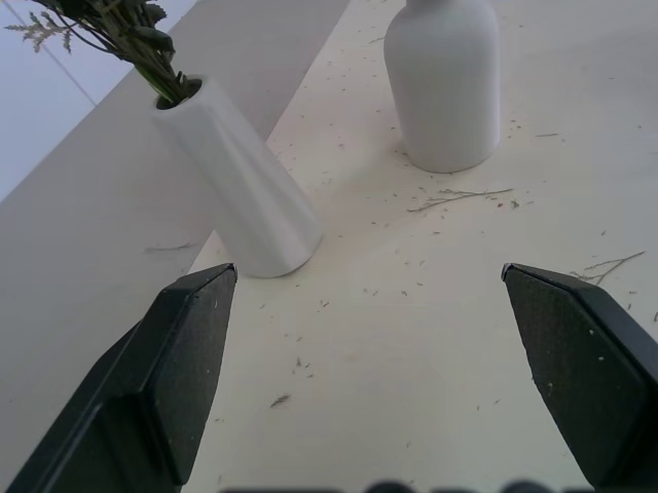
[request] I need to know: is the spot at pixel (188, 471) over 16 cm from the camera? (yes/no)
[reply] no
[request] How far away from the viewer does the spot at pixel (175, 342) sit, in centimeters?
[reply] roughly 6.8 cm
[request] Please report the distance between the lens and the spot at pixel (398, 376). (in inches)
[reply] roughly 9.4 in
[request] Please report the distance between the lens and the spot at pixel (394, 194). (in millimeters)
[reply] roughly 326 mm
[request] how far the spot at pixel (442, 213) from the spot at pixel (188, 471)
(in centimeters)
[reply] roughly 26.0 cm
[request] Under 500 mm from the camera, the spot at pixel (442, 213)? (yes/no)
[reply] yes
